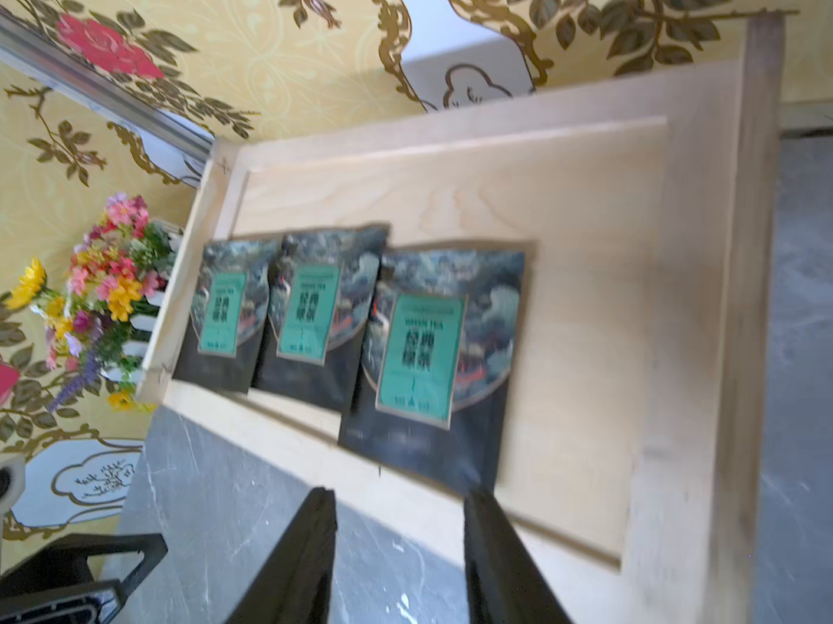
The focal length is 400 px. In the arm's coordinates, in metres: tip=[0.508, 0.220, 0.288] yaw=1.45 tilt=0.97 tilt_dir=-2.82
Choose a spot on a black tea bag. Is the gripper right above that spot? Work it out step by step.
Black tea bag: at (421, 421)
Spot straight below the gripper: (487, 489)
Gap right in the image ≈ -0.026 m
Gap up in the image ≈ 0.023 m
Image right, in the arm's axes = (cos(yaw), sin(yaw)) = (cos(1.45), sin(1.45)) = (0.121, 0.993)
Image up, in the arm's axes = (-sin(yaw), cos(yaw)) = (-0.993, 0.121)
Move = gap right × image right + gap up × image up = -0.026 × (0.121, 0.993) + 0.023 × (-0.993, 0.121) = (-0.026, -0.023) m
New position = tip + move = (0.508, 0.220) + (-0.026, -0.023) = (0.482, 0.197) m
Distance to move = √((-0.026)² + (-0.023)²) = 0.035 m
Lined up (within 0.02 m)? 0.035 ≥ 0.02, so no
